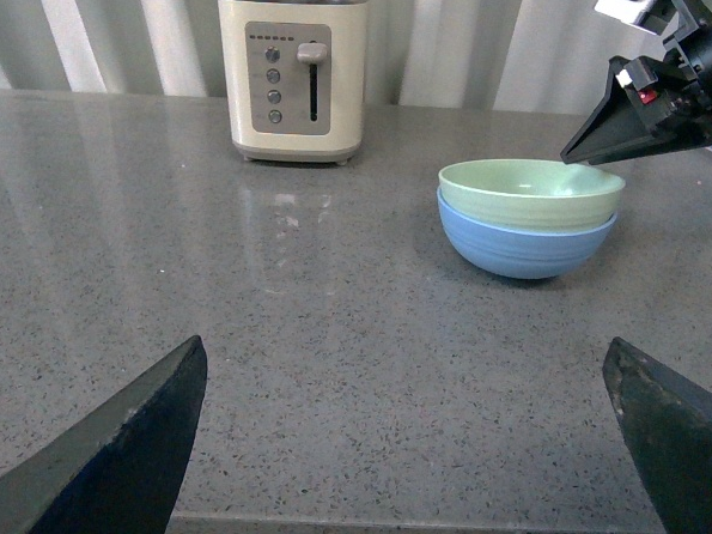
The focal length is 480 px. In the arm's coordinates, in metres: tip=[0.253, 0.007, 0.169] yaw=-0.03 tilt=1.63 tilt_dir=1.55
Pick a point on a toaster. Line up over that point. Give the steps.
Toaster: pixel (293, 30)
Going straight down, the gripper lands: below the picture
Gap right in the picture ≈ -0.072 m
Gap up in the picture ≈ 0.433 m
Picture right, in the arm's axes = (cos(yaw), sin(yaw)) = (cos(-0.03), sin(-0.03)) = (1.000, -0.030)
Picture up, in the arm's axes = (-sin(yaw), cos(yaw)) = (0.030, 1.000)
Move = gap right × picture right + gap up × picture up = -0.072 × (1.000, -0.030) + 0.433 × (0.030, 1.000) = (-0.059, 0.435) m
Goal = tip + move = (0.253, 0.007) + (-0.059, 0.435) = (0.194, 0.442) m
Distance to move = √((-0.059)² + 0.435²) = 0.439 m
Lined up before the move (within 0.02 m)? 0.439 ≥ 0.02, so no
